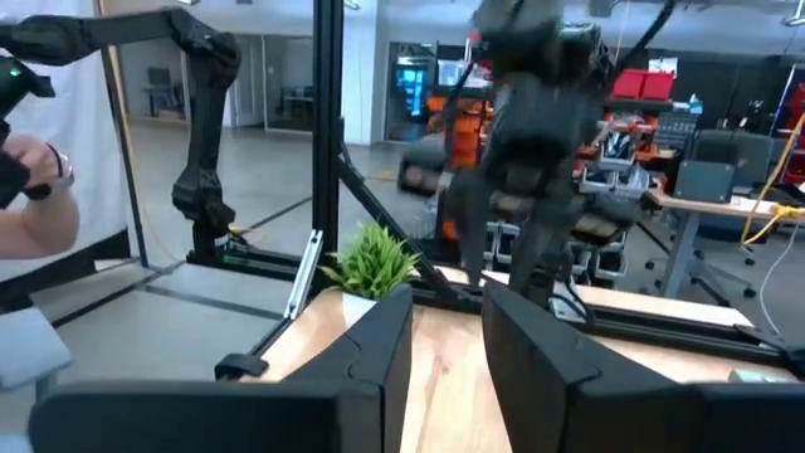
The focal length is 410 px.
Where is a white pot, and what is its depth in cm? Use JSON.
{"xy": [356, 303], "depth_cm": 56.4}
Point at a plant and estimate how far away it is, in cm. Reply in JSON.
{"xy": [375, 264], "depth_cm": 54.0}
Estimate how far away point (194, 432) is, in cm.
3.7
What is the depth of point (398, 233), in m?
0.626
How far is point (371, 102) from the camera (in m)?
4.747
